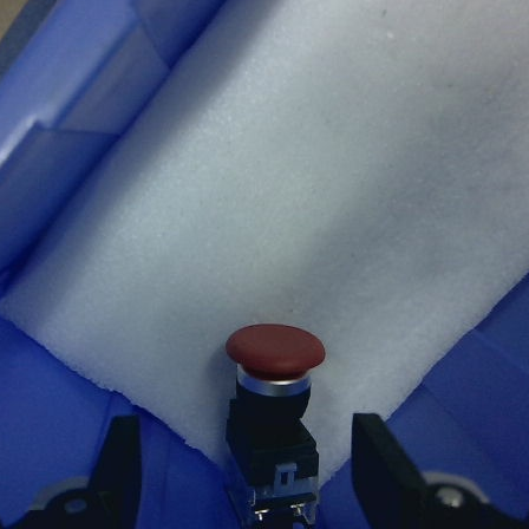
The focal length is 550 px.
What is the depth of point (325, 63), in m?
0.213
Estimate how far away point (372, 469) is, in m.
0.134
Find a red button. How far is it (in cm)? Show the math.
Pixel: (273, 352)
Edge pixels: (227, 351), (324, 351)
Apparent size = 324 - 227 = 97 px
Physical size ~ 3.7 cm
Depth = focal length * physical size / apparent size = 550 * 3.7 / 97 = 21.0 cm
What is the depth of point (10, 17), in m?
0.236
